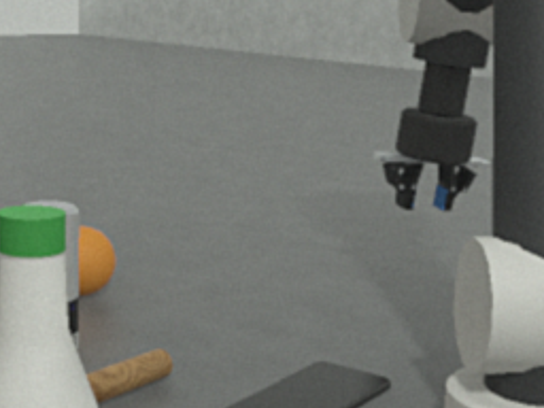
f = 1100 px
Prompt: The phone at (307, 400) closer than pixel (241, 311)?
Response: yes

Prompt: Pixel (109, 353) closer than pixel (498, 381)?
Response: no

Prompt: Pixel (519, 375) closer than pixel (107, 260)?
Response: yes

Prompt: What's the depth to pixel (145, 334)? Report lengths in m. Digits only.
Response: 1.044

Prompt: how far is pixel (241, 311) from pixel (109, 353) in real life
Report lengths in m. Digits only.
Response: 0.187

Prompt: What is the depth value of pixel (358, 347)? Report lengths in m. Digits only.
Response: 1.038

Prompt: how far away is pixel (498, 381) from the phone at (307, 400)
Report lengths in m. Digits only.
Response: 0.150

